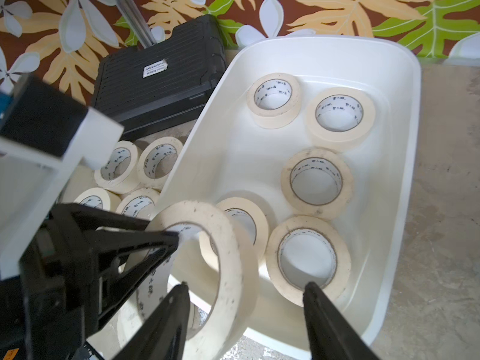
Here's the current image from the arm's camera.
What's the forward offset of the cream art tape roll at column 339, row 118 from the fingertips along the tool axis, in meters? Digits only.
0.354
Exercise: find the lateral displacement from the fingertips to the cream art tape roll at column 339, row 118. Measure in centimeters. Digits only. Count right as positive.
+19.0
